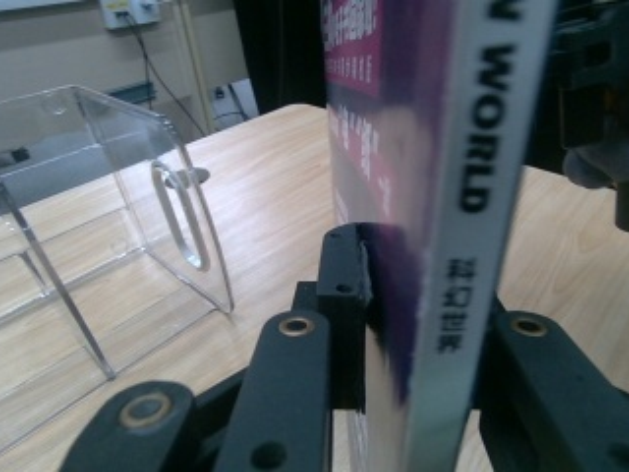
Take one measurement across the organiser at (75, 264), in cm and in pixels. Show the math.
True size ≈ 20.6 cm
Edge pixels: (79, 87), (79, 398)
Apparent size = 398 - 87 = 311 px
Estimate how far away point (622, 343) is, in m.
0.268
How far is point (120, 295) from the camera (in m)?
0.324
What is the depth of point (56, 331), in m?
0.298
